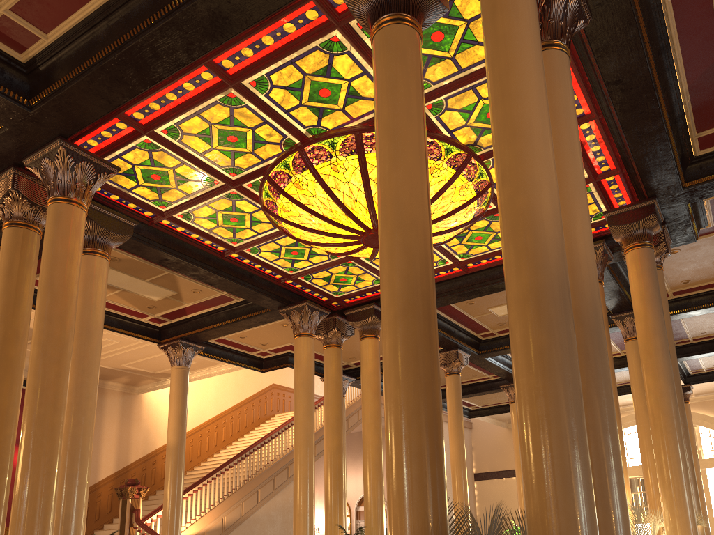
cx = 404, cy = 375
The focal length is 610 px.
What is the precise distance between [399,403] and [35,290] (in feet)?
29.8

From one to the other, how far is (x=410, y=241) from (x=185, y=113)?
379 centimetres

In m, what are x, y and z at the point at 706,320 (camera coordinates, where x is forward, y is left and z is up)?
(13.63, -6.77, 1.23)

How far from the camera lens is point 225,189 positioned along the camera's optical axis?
7422 mm

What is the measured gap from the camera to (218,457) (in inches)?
730

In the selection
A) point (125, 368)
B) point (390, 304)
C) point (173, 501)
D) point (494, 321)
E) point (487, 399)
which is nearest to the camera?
point (390, 304)

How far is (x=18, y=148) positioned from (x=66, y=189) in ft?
2.09

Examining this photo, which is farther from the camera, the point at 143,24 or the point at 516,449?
the point at 516,449

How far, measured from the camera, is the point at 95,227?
7.15m

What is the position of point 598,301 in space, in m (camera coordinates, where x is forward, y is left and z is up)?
(4.01, -1.27, 0.49)

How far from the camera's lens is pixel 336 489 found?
1053 centimetres

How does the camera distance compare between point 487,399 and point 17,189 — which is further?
point 487,399

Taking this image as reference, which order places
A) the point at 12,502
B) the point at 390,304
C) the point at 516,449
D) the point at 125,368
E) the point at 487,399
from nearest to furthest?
the point at 390,304
the point at 12,502
the point at 125,368
the point at 516,449
the point at 487,399

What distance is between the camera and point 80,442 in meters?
6.64

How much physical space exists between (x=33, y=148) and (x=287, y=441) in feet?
36.5

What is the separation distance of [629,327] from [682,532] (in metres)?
5.74

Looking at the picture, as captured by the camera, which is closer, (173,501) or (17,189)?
(17,189)

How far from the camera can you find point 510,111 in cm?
351

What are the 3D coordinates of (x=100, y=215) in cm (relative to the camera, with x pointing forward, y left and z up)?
(717, 362, 189)

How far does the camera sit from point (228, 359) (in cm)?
1373

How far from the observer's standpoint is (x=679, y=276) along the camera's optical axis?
36.3 feet

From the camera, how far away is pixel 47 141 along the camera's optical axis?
6015 millimetres

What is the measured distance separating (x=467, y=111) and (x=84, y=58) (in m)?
3.59
